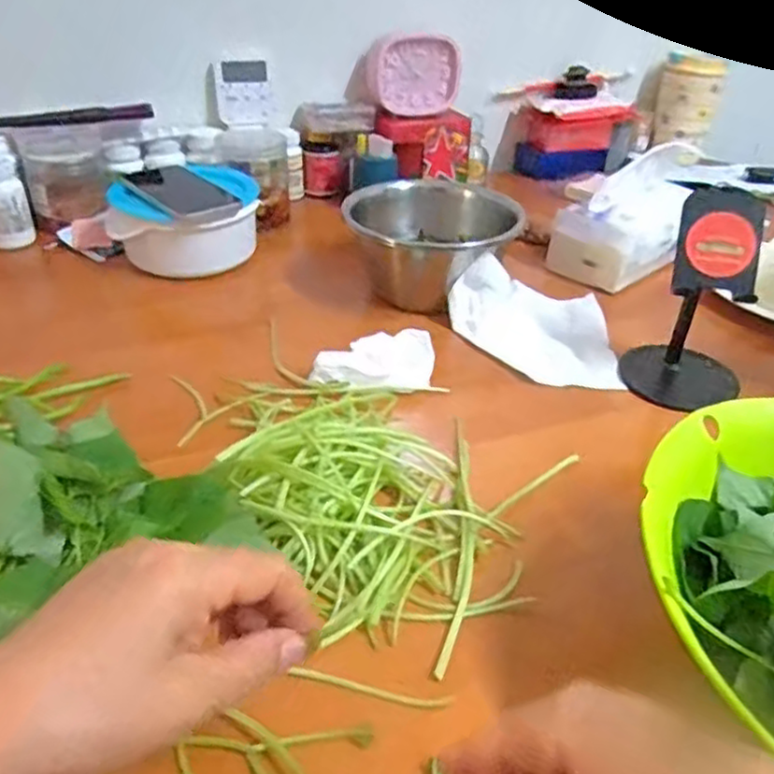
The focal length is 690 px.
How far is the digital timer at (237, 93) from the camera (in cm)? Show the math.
Opposite edges: (240, 59), (240, 127)
Physical span ≈ 8.7 cm
Span in the image = 127 - 59 = 68 px
Distance from the camera = focal length * physical span / span in the image = 690 * 8.7 / 68 = 88.3 cm
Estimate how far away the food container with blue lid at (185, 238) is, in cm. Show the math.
Opposite edges: (104, 222), (257, 222)
Physical span ≈ 16.7 cm
Span in the image = 257 - 104 = 153 px
Distance from the camera = focal length * physical span / span in the image = 690 * 16.7 / 153 = 75.3 cm
